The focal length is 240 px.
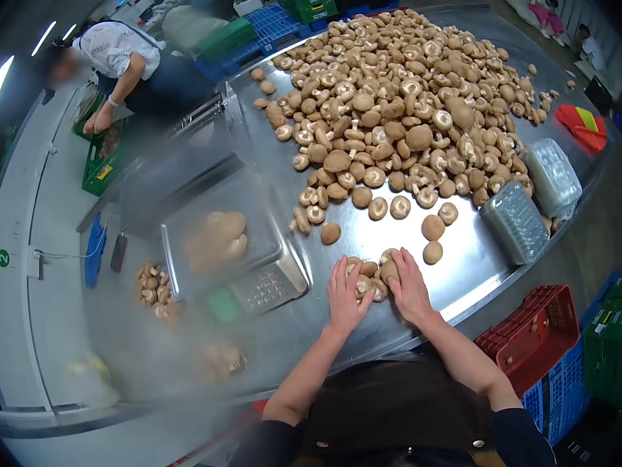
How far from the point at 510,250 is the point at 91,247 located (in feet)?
5.629

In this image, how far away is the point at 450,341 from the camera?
0.351 m

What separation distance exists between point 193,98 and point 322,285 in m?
0.928

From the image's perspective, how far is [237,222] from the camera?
1.679 feet

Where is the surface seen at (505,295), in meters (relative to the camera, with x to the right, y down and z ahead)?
(1.283, 0.414, 1.157)

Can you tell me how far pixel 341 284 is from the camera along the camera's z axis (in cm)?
50.7

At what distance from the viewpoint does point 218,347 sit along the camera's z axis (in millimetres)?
606

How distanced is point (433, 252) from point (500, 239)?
192 mm

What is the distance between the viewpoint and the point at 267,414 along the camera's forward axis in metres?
0.326

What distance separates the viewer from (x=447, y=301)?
490 mm

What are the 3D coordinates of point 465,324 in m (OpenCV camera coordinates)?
(0.886, 0.522, 1.091)

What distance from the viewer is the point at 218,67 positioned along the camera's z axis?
189.2 centimetres

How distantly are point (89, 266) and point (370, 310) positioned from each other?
136.9 centimetres

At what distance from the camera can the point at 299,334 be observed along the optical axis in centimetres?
56.4

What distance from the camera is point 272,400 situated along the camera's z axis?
354mm

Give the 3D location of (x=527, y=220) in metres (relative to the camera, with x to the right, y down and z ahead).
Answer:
(0.493, -0.025, 0.377)
